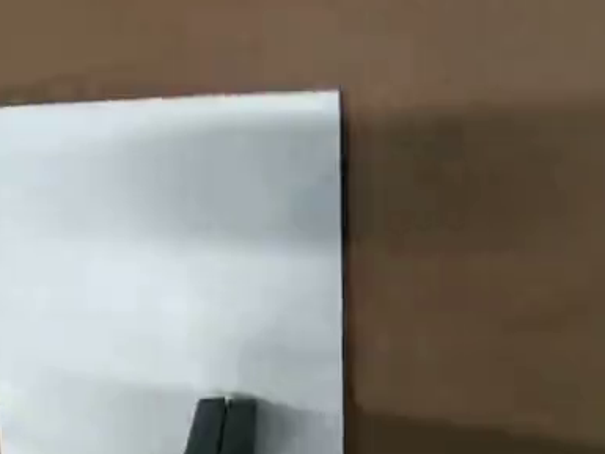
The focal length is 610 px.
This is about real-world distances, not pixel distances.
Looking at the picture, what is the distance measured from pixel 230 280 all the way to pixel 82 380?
0.068 metres

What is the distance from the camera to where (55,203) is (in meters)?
0.178

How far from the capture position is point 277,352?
0.502ft

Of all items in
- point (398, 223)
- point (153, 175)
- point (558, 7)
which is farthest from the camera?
point (153, 175)

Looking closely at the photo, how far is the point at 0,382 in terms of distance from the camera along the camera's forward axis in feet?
0.679

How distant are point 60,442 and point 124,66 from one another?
124 millimetres

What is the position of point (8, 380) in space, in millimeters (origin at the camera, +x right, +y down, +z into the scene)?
(-101, 53, 204)

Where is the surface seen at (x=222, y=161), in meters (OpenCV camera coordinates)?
(-0.020, -0.016, 0.150)

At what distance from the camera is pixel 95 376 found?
0.183 meters

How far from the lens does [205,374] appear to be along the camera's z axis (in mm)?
164

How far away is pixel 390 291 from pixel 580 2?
69 mm

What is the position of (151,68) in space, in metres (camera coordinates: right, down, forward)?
(-0.040, -0.042, 0.157)

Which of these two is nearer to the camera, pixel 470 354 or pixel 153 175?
pixel 470 354

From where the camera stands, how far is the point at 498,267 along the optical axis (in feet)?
0.418

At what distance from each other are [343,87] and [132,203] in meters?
0.067

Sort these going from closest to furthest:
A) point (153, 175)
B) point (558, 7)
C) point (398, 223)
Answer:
point (558, 7), point (398, 223), point (153, 175)

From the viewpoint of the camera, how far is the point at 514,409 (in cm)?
13.1

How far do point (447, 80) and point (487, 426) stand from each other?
0.243 feet

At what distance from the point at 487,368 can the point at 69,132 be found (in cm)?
12.7

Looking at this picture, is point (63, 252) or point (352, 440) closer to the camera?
point (352, 440)

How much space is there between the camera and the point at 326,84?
13.9 centimetres

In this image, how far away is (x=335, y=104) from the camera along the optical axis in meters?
0.135
